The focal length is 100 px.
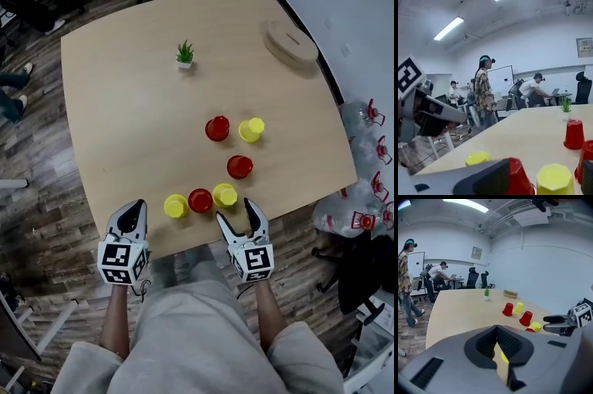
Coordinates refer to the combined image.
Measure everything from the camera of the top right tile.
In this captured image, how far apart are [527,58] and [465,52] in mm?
2769

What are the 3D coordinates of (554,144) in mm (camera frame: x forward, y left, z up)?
(266, -181, -152)

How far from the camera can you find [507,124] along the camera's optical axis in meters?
0.609

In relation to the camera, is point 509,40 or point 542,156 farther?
point 509,40

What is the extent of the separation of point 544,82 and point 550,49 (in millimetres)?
962

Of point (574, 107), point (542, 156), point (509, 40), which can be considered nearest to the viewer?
point (542, 156)

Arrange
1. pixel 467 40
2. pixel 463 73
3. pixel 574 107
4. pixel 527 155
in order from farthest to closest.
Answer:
pixel 463 73 → pixel 467 40 → pixel 574 107 → pixel 527 155

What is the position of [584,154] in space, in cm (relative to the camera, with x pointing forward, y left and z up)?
(10.7, -14.0, -9.8)

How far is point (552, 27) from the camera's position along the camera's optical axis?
91.82 inches

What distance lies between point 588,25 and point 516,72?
8.258 feet

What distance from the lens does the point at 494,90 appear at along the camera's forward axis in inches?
139.15

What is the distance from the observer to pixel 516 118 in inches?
27.67

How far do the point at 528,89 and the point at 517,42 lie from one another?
5.668ft

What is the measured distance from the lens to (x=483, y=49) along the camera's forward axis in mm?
3842

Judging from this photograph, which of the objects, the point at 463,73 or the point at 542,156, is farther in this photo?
the point at 463,73

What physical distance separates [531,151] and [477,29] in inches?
161.62

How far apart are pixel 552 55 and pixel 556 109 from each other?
2.380 m

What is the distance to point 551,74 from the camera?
2.544m

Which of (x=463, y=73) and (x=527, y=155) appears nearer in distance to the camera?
(x=527, y=155)

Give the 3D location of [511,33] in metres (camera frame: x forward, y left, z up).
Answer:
(3.128, -0.340, 2.058)

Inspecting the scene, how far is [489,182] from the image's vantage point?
6.5 cm

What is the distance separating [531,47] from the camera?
2772 mm

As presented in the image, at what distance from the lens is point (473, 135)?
2780 mm
